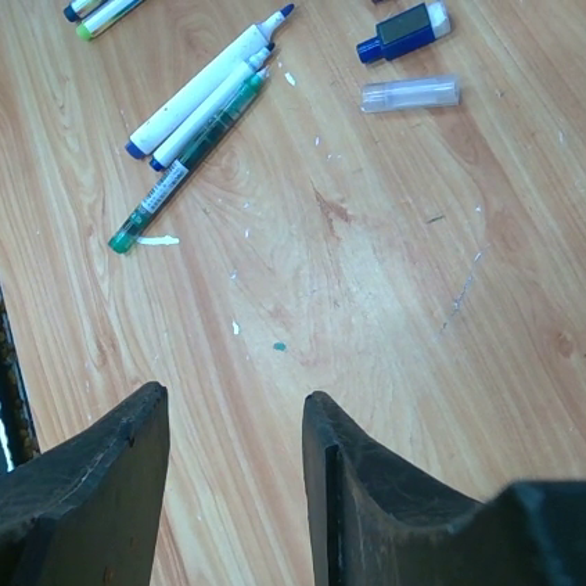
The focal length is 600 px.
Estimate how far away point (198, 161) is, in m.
0.306
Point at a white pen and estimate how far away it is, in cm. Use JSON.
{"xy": [252, 40], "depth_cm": 29.2}
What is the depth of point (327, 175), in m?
0.276
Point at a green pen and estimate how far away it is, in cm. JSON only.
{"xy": [200, 148], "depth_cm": 30.3}
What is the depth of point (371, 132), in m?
0.269
